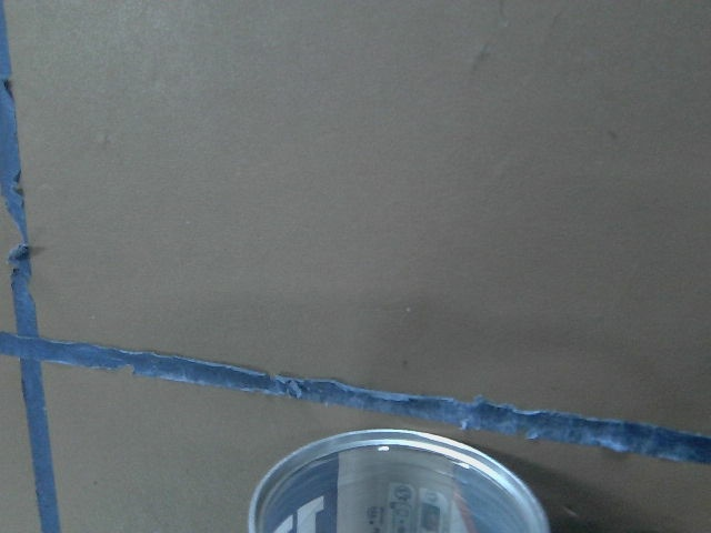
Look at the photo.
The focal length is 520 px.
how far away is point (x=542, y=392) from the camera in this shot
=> roughly 15.7 cm
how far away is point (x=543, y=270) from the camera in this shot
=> roughly 15.0 cm
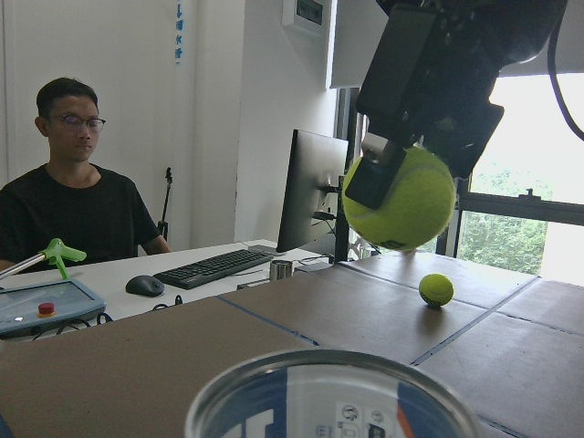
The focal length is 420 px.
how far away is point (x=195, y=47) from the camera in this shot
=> roughly 252.7 cm
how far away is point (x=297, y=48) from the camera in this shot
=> roughly 267.8 cm
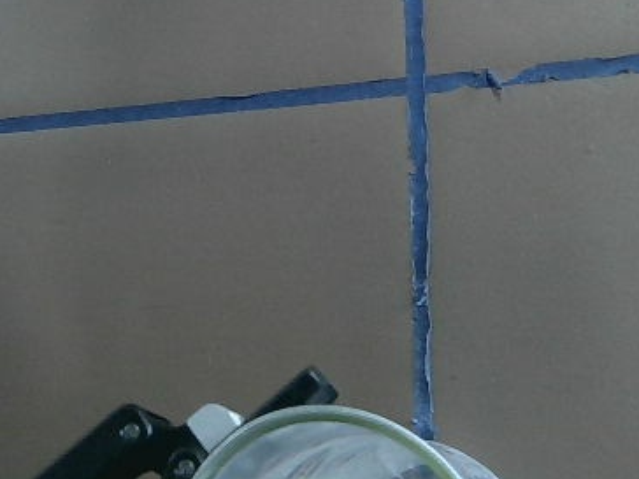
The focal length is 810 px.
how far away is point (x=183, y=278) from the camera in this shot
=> roughly 44.0 cm
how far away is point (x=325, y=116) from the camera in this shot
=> roughly 43.8 cm
